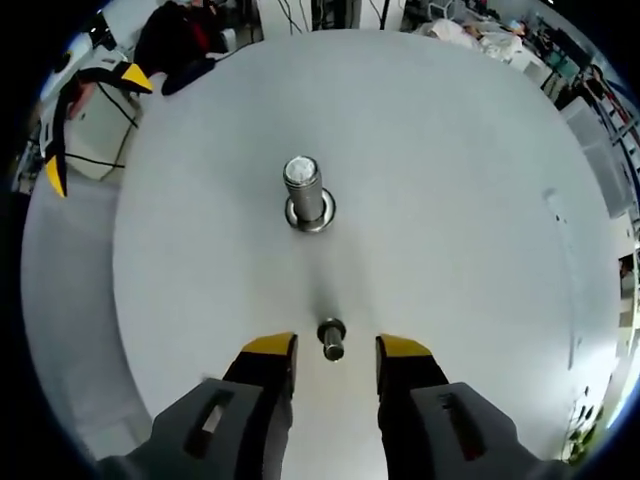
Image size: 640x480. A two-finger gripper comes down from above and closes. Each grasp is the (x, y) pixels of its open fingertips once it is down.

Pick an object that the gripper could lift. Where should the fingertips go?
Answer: [[274, 204], [339, 190]]

